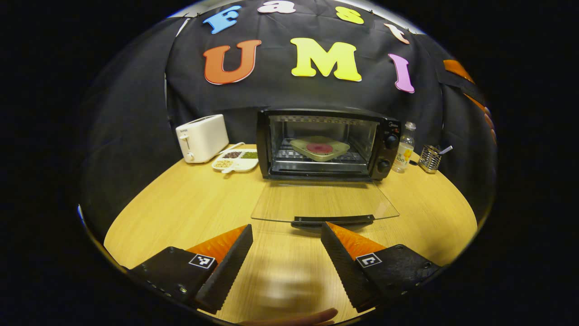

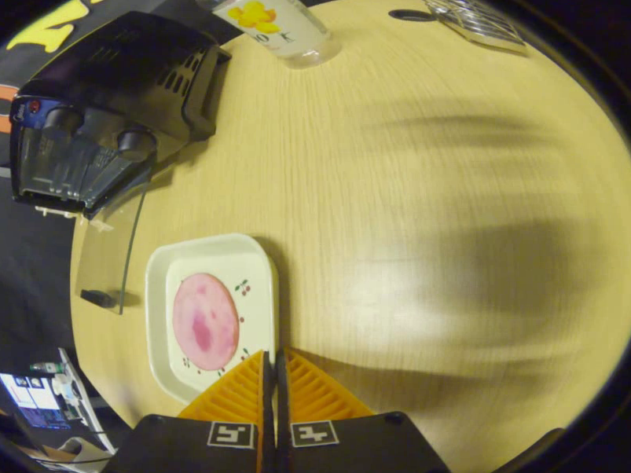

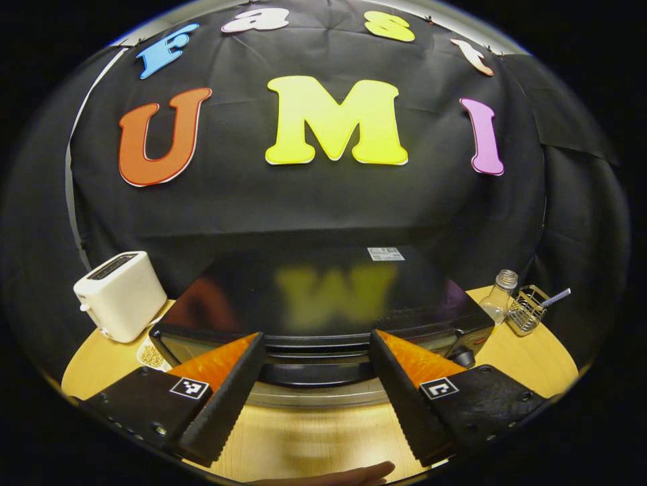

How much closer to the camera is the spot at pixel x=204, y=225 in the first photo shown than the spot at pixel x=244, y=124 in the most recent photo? 6.4 in
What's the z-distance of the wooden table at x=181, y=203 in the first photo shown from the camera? roughly 10.8 in
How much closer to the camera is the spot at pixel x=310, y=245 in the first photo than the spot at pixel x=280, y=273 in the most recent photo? 1.8 in
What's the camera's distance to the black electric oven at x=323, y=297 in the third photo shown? roughly 7.6 in
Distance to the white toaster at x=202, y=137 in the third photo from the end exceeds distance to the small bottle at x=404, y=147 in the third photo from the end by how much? roughly 3.2 in
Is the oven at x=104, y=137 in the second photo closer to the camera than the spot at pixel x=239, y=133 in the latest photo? yes
